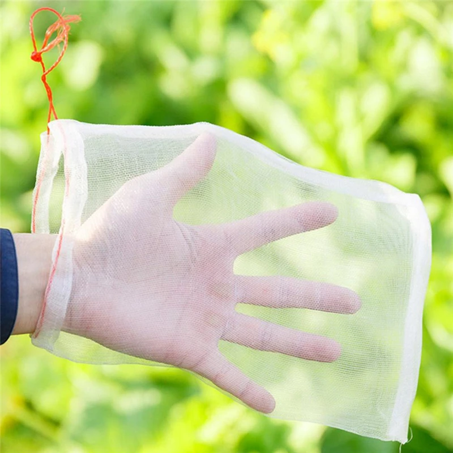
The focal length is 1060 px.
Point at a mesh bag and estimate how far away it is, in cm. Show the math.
Pixel: (233, 270)
Opposite edges: (35, 191), (420, 343)
Span in pixels = sqrt((420 - 35)**2 + (343 - 191)**2) = 414 px
Real span ~ 26.0 cm
Distance = focal length * real span / span in pixels = 1060 * 26.0 / 414 = 66.6 cm
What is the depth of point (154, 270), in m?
0.630
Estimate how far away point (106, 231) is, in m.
0.616
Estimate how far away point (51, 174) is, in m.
0.635
